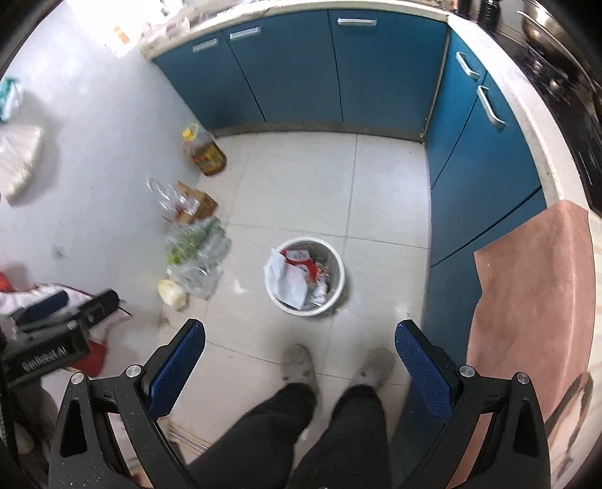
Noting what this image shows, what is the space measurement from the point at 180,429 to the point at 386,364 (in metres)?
1.162

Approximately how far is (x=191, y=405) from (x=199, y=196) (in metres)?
1.082

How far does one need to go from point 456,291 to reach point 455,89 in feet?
2.028

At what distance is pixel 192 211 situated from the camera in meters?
1.030

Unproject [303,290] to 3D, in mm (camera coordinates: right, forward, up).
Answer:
(15, 744, -111)

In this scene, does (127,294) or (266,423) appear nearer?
(266,423)

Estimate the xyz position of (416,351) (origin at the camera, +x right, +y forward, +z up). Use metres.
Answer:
(0.050, 0.084, -0.041)

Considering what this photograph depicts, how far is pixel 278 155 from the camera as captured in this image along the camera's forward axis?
1.168 metres

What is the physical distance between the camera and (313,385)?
826 mm

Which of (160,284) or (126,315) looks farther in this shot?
(160,284)

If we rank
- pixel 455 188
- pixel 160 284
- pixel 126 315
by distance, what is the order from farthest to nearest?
1. pixel 160 284
2. pixel 126 315
3. pixel 455 188

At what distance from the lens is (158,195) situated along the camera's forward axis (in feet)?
3.155

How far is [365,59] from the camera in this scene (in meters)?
0.616

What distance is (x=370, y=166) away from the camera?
104.6cm

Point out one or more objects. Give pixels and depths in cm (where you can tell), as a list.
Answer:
- white round trash bin [336, 276]: 72.7 cm
- pink cloth [534, 286]
- yellow-capped oil jug [203, 150]: 105.5 cm

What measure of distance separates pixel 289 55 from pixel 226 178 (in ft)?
2.457

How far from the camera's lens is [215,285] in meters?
1.053

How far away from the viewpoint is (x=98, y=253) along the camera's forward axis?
26.83 inches
